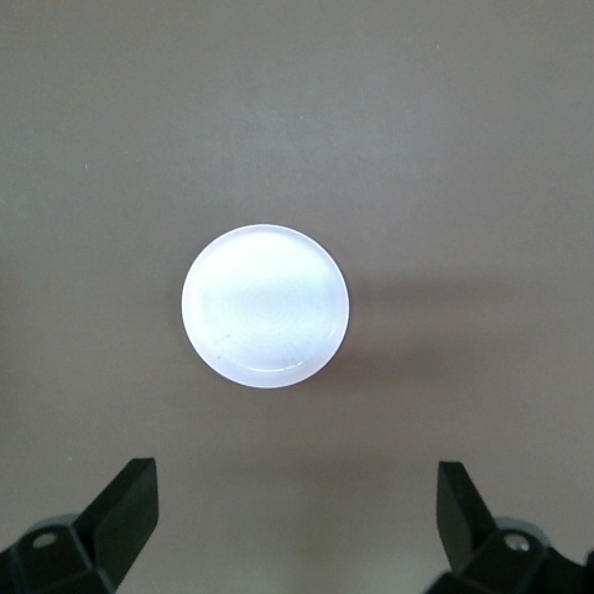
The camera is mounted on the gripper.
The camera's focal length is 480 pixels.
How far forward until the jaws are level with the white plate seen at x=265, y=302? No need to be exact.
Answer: 39 centimeters
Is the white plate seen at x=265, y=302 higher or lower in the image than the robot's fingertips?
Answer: higher
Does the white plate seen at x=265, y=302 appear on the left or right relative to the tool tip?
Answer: left
